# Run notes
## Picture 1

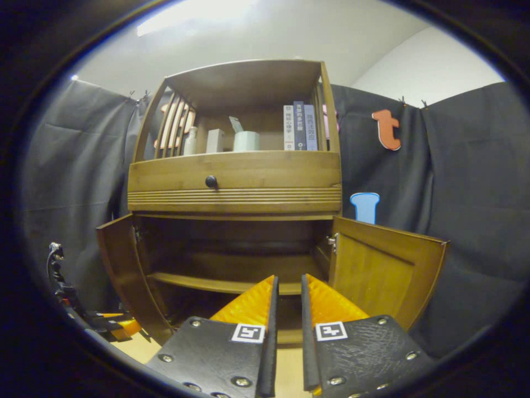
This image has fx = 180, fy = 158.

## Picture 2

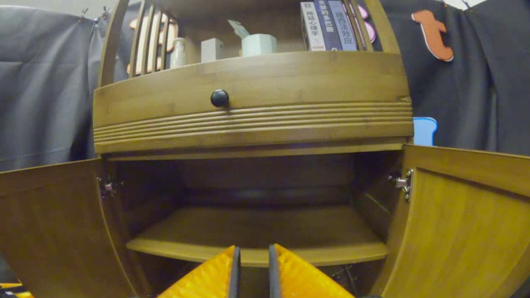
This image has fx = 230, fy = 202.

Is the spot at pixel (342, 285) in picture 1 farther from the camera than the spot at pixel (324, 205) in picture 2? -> no
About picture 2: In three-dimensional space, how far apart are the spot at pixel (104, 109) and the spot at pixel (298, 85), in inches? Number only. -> 13.6
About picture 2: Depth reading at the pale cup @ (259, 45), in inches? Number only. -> 18.5
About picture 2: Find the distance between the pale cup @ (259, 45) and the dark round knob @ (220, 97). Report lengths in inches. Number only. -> 10.2
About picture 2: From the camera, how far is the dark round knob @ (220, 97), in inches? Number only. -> 11.8
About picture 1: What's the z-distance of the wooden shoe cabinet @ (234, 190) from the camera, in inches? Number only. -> 15.0
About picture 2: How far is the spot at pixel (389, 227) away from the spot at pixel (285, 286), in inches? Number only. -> 13.9
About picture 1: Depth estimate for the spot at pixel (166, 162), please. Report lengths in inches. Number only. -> 15.5
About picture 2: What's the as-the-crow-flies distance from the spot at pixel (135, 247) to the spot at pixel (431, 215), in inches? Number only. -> 21.5
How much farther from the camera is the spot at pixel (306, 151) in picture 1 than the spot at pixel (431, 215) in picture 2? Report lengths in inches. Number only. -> 6.3
